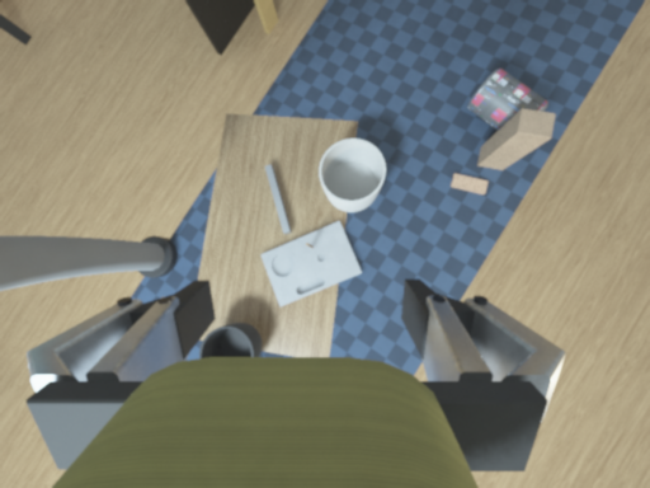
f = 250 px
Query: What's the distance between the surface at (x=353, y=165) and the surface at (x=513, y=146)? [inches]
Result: 10.8 inches.
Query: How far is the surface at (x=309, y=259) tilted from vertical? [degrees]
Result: 90 deg.
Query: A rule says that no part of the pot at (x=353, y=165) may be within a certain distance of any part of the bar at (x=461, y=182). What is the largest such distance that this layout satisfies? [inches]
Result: 5.6 inches.
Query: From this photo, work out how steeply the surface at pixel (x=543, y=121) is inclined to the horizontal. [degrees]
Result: 0 deg.
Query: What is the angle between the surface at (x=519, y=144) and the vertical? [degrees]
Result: 0 deg.
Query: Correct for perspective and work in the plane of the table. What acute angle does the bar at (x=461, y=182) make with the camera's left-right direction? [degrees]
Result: 17 deg.
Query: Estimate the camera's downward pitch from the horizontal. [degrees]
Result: 82 deg.
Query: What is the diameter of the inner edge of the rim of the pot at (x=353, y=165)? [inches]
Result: 4.3 inches.
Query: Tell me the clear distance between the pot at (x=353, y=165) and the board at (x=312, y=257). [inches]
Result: 0.9 inches.
